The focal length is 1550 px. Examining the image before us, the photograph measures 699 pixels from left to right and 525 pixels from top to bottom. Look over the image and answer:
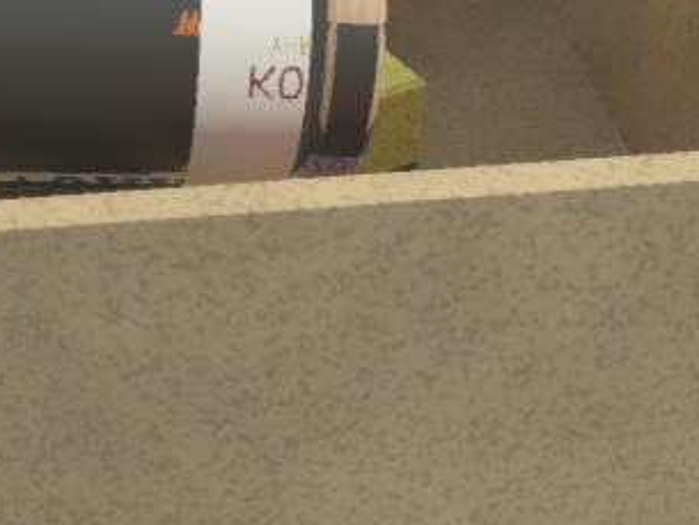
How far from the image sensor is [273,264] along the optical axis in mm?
215

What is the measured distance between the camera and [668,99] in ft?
1.638

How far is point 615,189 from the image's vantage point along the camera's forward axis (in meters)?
0.217

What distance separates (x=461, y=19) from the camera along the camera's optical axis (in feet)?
2.001

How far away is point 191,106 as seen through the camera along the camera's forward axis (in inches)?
15.02

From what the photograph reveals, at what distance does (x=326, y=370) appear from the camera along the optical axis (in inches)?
8.97

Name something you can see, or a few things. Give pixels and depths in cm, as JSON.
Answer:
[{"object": "jar", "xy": [122, 21], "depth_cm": 37.1}]

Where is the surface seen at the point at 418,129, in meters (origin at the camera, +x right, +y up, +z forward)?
(0.022, 0.043, 0.506)

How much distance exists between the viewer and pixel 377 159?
19.81 inches

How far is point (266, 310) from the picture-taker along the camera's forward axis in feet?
0.720
